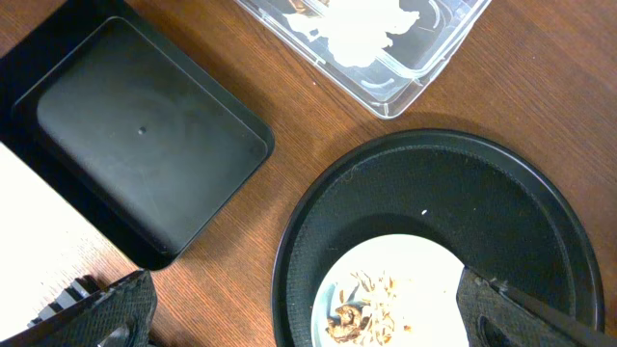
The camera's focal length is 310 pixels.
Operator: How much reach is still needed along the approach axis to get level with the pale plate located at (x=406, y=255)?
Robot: It's 7.9 inches.
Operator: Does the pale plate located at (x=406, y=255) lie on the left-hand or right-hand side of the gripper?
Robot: Right, as far as I can tell.
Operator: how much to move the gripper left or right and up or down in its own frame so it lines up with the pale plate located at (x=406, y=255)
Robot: Move the gripper 4.2 inches to the right and 6.3 inches down.
